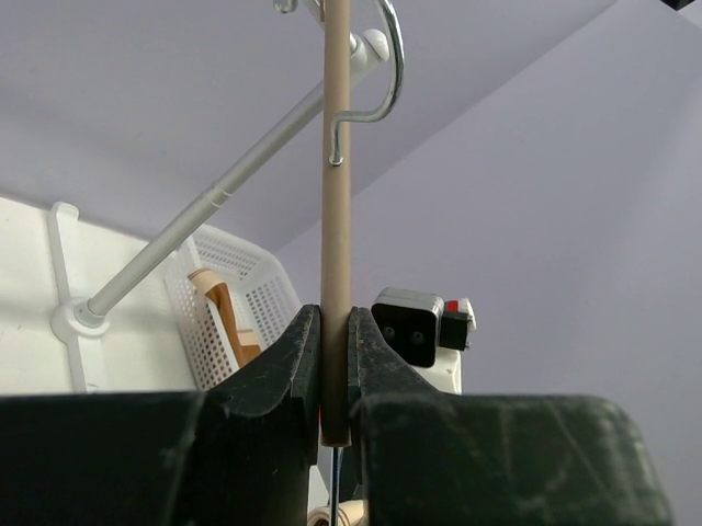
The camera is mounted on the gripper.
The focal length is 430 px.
I'd like to know the distance between the spot at [270, 104] and the spot at [248, 319]. Report lengths in centimeters. Answer in JSON.
=> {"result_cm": 41.2}
is the camera less than 100 centimeters away from the spot at [31, 113]
Answer in JSON.
=> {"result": true}
Tell me how far into the scene the spot at [433, 356] sits, measured from the camera. Report lengths in centimeters. Answer in JSON.
=> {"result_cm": 26.5}
Looking at this photo, what's the depth of the spot at [270, 104] (centimeters)? Answer in JSON.
=> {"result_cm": 61.6}
Is the spot at [173, 214] nearer to the camera than the spot at [248, 319], or the other way round? Answer in JSON.
=> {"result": "spot at [173, 214]"}
